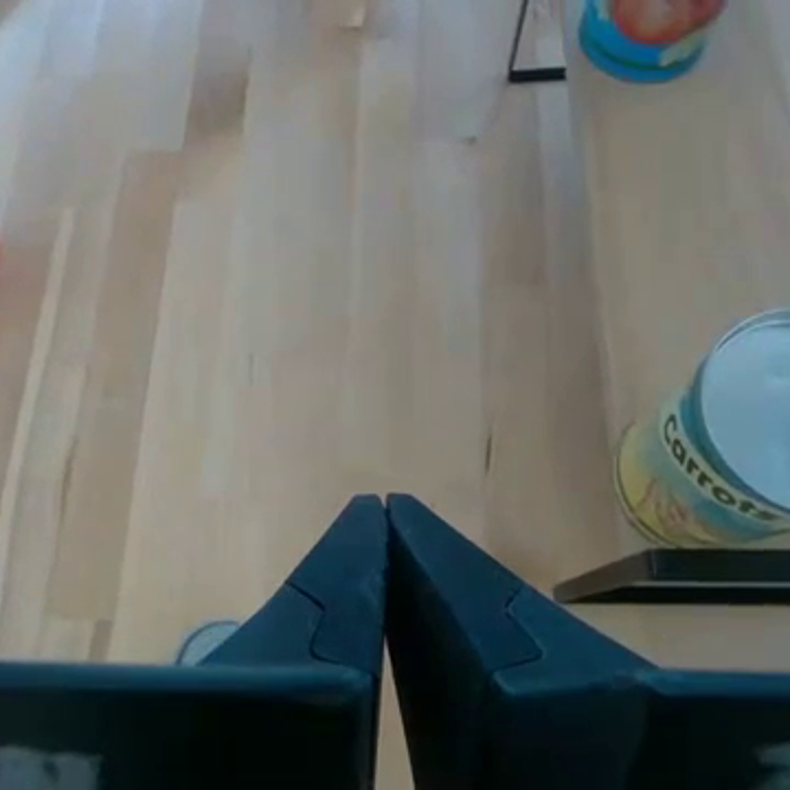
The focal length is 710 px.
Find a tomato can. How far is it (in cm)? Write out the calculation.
Position in the image: (641, 34)
Opposite edges: (580, 41), (705, 41)
Apparent size = 705 - 580 = 125 px
Real size ≈ 6.1 cm
Depth = focal length · real size / apparent size = 710 · 6.1 / 125 = 34.6 cm
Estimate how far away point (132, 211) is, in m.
0.560
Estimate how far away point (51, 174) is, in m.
0.581
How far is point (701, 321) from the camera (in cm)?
32.7
